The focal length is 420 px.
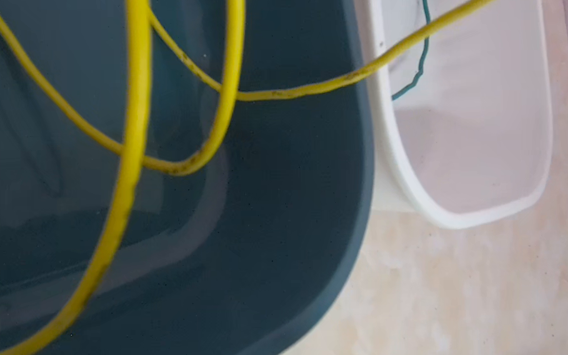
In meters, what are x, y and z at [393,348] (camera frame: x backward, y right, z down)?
(-0.237, 0.060, 0.090)

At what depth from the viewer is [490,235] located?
1.094 feet

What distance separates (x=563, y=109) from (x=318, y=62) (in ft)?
1.501

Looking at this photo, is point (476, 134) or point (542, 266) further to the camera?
point (542, 266)

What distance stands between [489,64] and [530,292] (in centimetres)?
21.9

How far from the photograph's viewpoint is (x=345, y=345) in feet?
0.694

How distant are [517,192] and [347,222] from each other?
0.142 m

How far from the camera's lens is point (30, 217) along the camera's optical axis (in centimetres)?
11.9

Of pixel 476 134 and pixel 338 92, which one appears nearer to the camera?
pixel 338 92

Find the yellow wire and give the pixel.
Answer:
[139,4]

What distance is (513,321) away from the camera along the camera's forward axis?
35.0 cm

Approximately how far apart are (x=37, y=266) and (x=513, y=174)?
22.9 centimetres

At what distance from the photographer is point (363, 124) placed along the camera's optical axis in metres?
0.126

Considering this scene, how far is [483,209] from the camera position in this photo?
181mm

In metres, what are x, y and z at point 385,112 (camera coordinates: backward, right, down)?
(-0.136, 0.032, -0.019)

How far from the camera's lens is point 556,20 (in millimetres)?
490

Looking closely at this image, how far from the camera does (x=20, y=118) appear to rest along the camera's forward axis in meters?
0.120

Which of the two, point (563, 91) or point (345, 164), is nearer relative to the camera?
point (345, 164)
